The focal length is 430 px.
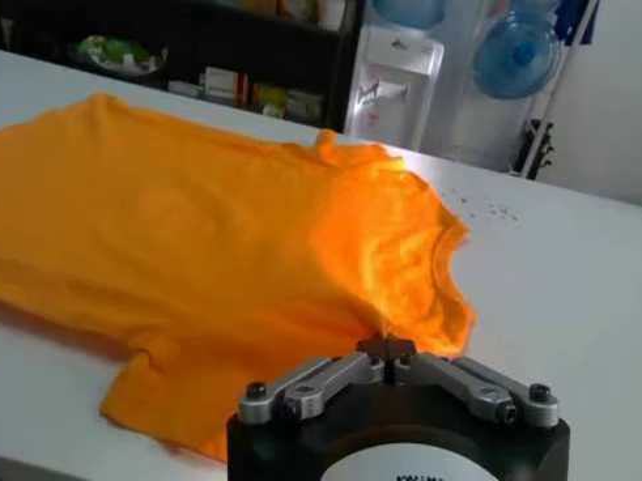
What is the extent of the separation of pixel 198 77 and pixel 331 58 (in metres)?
0.62

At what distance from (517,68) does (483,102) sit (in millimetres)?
448

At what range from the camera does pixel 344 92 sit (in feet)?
5.99

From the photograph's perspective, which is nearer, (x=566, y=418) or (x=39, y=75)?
(x=566, y=418)

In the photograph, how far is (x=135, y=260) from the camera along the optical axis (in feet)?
1.21

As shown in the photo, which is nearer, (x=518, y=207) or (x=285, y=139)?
(x=518, y=207)

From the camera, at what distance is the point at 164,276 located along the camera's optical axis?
360 millimetres

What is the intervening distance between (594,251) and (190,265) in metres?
0.47

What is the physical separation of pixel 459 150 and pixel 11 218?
1775mm

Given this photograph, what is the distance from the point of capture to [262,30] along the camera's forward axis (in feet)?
6.11

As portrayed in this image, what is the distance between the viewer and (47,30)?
2071 millimetres

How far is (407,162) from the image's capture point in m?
0.67

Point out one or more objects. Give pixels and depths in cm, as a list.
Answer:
- shirt [177,250]: 39.1 cm

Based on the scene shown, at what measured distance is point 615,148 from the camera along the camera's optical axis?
1.75m

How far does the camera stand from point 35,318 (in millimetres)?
314

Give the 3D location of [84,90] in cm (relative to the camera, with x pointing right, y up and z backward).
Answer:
(-36.8, 23.4, -71.6)

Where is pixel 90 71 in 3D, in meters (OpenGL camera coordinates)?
(-0.954, 0.705, -1.903)

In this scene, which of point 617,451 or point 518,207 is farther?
point 518,207
